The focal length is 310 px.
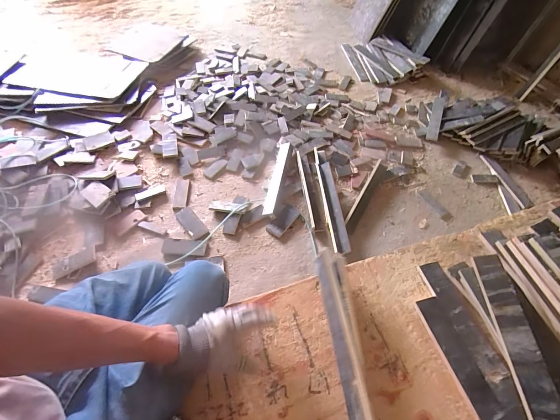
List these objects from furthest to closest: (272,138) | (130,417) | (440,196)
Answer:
(272,138) → (440,196) → (130,417)

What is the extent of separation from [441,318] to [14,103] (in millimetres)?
2734

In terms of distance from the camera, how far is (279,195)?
1.697 m

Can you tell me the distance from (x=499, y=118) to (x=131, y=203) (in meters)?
2.302

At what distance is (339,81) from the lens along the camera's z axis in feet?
7.952

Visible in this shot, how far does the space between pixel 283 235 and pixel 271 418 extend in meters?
1.039

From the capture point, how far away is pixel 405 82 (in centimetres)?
245.9

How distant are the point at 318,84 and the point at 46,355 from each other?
2378mm

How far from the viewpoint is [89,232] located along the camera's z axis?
158.1cm

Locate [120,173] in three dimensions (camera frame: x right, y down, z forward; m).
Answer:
(-0.938, -0.213, 1.804)

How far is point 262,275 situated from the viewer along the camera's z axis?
1415mm

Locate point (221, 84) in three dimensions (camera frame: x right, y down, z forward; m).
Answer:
(-0.445, -0.959, 2.347)

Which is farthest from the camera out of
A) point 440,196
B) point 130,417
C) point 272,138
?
point 272,138

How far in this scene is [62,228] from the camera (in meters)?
1.618

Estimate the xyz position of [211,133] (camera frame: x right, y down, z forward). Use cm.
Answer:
(-43.9, -49.1, 197.2)

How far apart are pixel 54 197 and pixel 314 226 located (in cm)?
144.0

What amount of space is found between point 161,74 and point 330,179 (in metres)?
1.816

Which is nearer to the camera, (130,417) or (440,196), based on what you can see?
(130,417)

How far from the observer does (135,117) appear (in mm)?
2133

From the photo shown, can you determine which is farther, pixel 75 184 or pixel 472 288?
pixel 75 184

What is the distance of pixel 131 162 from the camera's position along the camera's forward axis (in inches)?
72.92

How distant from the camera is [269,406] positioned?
0.528 metres

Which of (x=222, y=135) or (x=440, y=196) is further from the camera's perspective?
(x=222, y=135)
